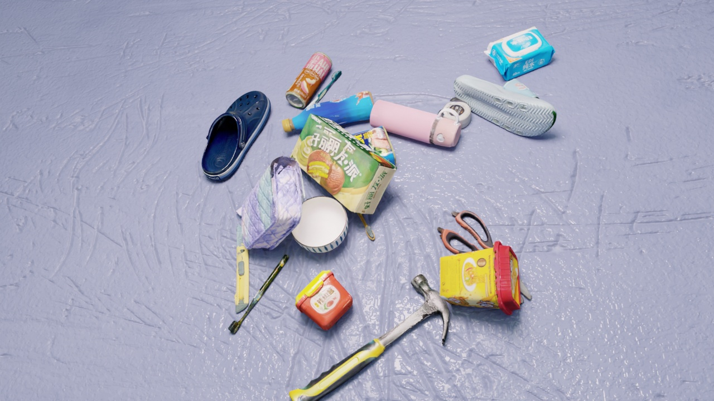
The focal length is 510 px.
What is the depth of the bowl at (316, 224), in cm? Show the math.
Edge pixels: (320, 196), (320, 253)
True size across the view ≈ 11.6 cm
Size in pixels = 253 - 196 = 57 px
Depth = focal length × true size / size in pixels = 510 × 11.6 / 57 = 103.8 cm
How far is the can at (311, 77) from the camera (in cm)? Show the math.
Edge pixels: (326, 55), (291, 105)
True size across the view ≈ 15.3 cm
Size in pixels = √((326 - 291)² + (105 - 55)²) = 61 px
Depth = focal length × true size / size in pixels = 510 × 15.3 / 61 = 127.9 cm
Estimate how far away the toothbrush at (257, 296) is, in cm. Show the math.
Edge pixels: (286, 254), (230, 332)
True size across the view ≈ 19.1 cm
Size in pixels = √((286 - 230)² + (332 - 254)²) = 96 px
Depth = focal length × true size / size in pixels = 510 × 19.1 / 96 = 101.5 cm
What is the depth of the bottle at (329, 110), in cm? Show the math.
Edge pixels: (282, 127), (373, 104)
True size across the view ≈ 21.9 cm
Size in pixels = √((373 - 282)² + (127 - 104)²) = 94 px
Depth = focal length × true size / size in pixels = 510 × 21.9 / 94 = 118.8 cm
